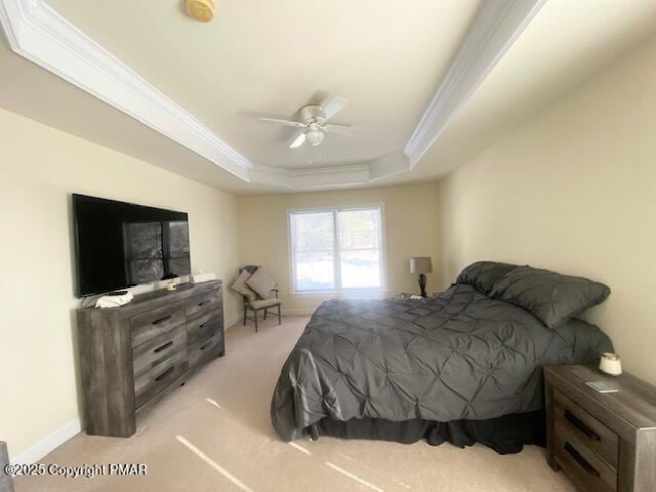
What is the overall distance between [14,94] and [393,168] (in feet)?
12.6

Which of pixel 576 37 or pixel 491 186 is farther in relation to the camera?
pixel 491 186

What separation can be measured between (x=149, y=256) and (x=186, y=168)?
1175 millimetres

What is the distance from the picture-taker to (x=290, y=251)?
5336 mm

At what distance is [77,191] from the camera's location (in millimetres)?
2240

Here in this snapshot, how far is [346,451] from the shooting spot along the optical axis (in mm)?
1829

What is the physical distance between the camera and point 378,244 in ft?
17.1

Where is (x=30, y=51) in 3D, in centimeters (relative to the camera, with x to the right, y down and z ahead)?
(-144, -94, 133)

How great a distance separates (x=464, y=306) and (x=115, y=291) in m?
3.08

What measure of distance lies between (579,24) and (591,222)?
1182 mm

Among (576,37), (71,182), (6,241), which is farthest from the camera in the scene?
(71,182)

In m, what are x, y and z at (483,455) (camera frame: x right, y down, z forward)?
(0.99, 1.33, 1.74)

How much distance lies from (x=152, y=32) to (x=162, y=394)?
2.68 meters

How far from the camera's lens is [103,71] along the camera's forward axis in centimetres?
173

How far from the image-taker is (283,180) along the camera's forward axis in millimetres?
4633

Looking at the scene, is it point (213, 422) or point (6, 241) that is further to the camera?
point (213, 422)

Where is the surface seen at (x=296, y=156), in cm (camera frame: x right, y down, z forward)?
(-45, -129, 394)

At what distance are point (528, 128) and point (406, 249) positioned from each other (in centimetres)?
289

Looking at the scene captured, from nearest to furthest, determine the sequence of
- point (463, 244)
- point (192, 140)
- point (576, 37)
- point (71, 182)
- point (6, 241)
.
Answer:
point (576, 37) → point (6, 241) → point (71, 182) → point (192, 140) → point (463, 244)

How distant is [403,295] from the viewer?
4.17 meters

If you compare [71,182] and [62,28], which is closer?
[62,28]

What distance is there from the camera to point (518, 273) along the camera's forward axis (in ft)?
7.44

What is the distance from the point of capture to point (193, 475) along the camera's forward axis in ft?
5.55
